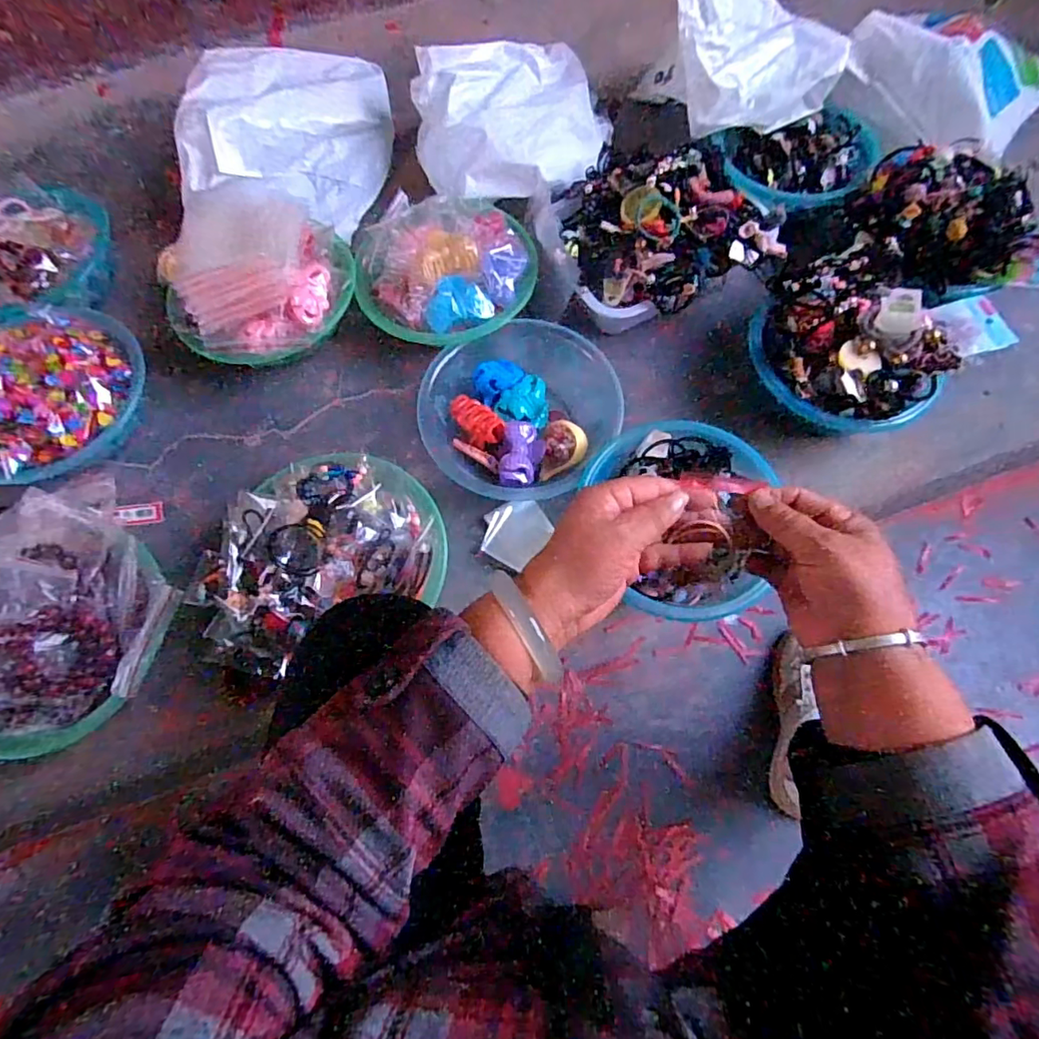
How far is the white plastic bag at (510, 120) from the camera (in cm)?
78.3
